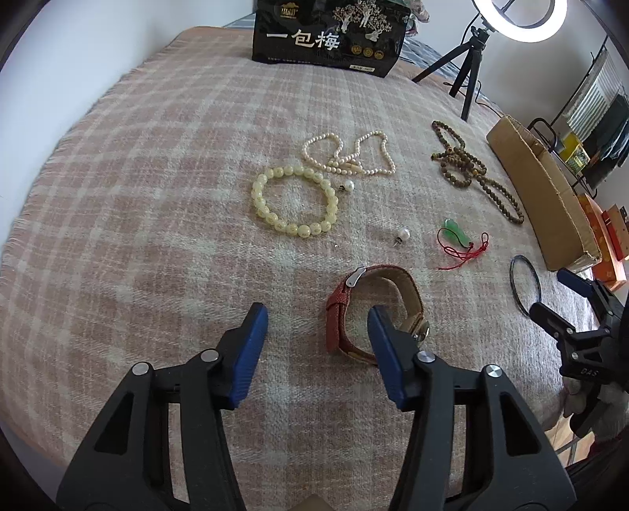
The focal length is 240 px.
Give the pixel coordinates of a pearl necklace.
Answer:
(346, 158)

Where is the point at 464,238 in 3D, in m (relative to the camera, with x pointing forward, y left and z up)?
(0.183, -0.130, 0.009)

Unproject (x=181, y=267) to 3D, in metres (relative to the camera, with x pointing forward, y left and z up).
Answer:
(0.127, 0.078, -0.012)

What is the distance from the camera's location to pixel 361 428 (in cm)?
10.6

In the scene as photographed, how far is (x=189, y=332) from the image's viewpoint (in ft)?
0.368

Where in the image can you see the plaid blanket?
(157, 196)

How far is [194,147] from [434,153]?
0.782ft

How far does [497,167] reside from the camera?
27.6 cm

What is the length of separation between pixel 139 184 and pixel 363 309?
0.604ft

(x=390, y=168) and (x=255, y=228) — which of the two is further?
(x=390, y=168)

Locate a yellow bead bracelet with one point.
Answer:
(256, 196)

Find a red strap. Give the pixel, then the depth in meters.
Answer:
(336, 326), 0.117 meters

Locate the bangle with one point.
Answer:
[511, 275]

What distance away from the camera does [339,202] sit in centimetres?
17.3

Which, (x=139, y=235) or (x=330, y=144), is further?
(x=330, y=144)

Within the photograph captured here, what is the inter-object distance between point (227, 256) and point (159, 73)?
0.321m

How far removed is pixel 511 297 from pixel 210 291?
0.808ft

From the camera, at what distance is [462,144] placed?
0.833ft

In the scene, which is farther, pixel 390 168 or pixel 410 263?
pixel 390 168

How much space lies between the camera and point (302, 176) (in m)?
0.176

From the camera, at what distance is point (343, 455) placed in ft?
0.314

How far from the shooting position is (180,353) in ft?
0.347
